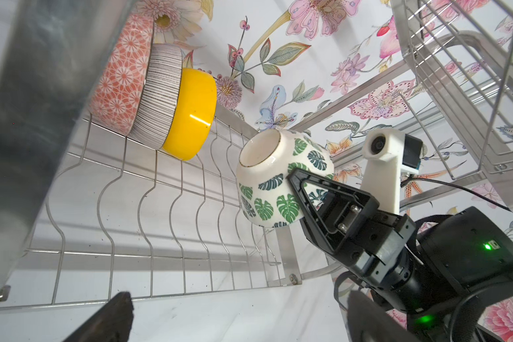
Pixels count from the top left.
When the pink-patterned bowl located at (x=122, y=77) is dragged toward the photo's centre, which side of it leads, left or right?
a) left b) right
b) right

With columns numbered from the right edge, is the column shift that would bring the pink-patterned bowl located at (x=122, y=77) to the centre positive or negative?
a) negative b) positive
a) negative

